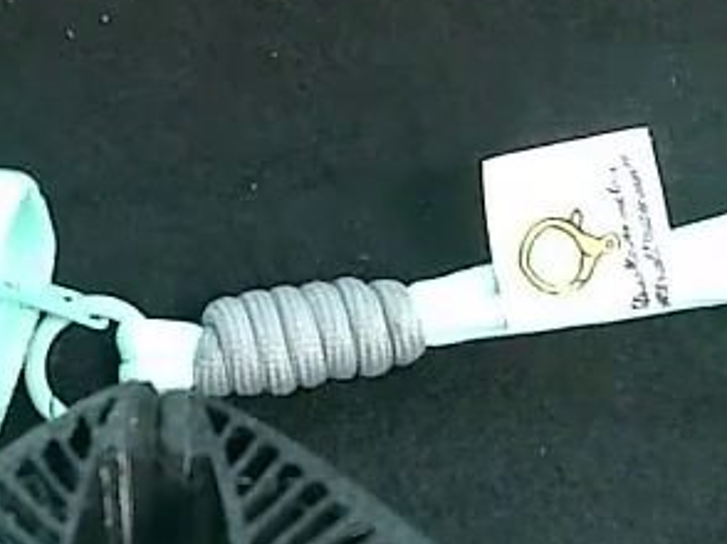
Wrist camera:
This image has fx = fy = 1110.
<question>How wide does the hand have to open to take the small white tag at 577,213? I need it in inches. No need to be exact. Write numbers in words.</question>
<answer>One inch.</answer>
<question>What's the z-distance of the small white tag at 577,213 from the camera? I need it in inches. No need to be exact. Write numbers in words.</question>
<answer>Seven inches.</answer>
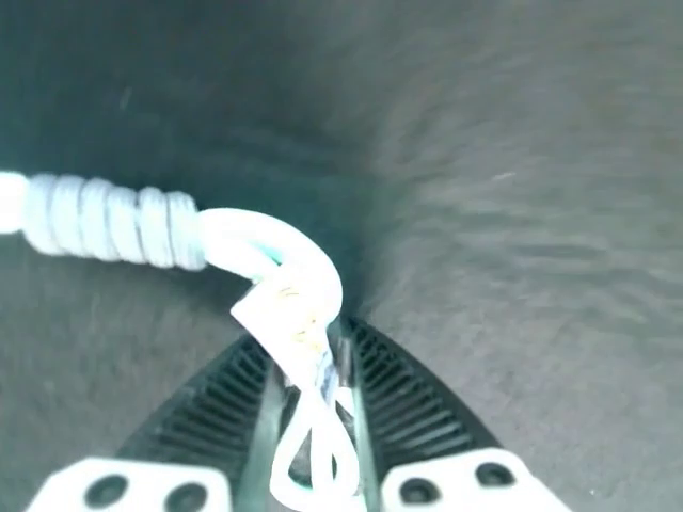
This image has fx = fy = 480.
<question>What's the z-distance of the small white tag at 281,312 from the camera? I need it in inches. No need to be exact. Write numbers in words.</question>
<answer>Four inches.</answer>
